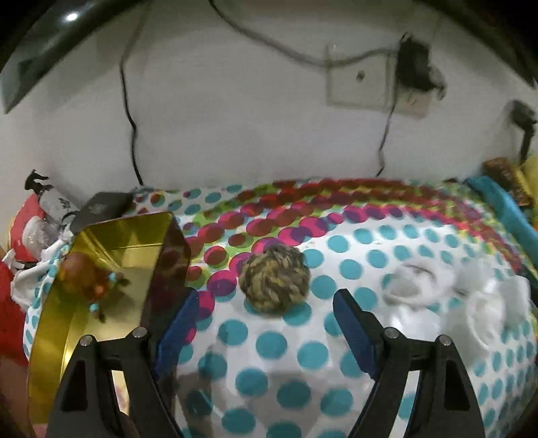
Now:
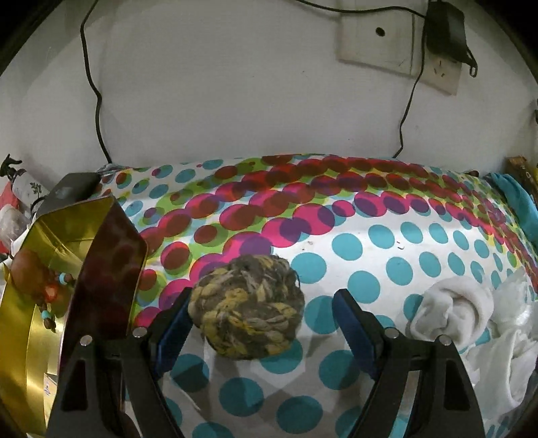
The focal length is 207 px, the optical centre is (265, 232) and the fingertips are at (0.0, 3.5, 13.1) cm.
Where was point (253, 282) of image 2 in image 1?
[281, 257]
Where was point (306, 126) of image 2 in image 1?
[305, 157]
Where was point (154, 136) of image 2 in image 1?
[184, 165]
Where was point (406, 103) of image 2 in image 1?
[384, 131]
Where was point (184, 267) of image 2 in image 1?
[223, 262]
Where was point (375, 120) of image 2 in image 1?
[359, 148]
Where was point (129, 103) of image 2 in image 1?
[162, 136]
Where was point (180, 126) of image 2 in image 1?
[206, 158]
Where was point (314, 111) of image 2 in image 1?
[311, 145]
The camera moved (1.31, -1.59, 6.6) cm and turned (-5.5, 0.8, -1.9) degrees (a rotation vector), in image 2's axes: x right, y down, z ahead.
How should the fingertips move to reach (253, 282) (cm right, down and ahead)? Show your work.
Same point in image 1: (281, 257)
Lens distortion: small
With the camera's turn undone = (281, 257) rotated by (5.5, -0.8, 1.9) degrees = (277, 237)
Disparity in y = 237 - 282 = -45 px
Pixels from centre = 237 - 232 = 5 px
Depth = (focal length * move down - pixels from centre * move ahead) / disparity = (207 * (-1.59) - 5 * 6.6) / (-45) = (-329.13 - 33) / (-45) = -362.13 / (-45) = 8.0 cm
Right of the camera = (x - centre x) * depth / focal length = (253 - 265) * 8.0 / 207 = -0.5 cm
Down from the camera = (y - centre y) * depth / focal length = (282 - 232) * 8.0 / 207 = 1.9 cm
Offset = (right, down, depth) - fingertips = (-0.5, 1.9, 8.0) - (0.0, 3.5, 13.1) = (-0.5, -1.6, -5.1) cm
Between the fingers? no
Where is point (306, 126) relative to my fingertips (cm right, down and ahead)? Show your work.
Same point in image 1: (305, 157)
Lens distortion: too large to triangulate
Estimated depth: about 20.4 cm
Right of the camera: about 4.5 cm
Down from the camera: about -11.7 cm
Offset = (right, down, depth) - fingertips = (4.5, -11.7, 20.4) - (0.0, 3.5, 13.1) = (4.5, -15.2, 7.3) cm
Between the fingers? no
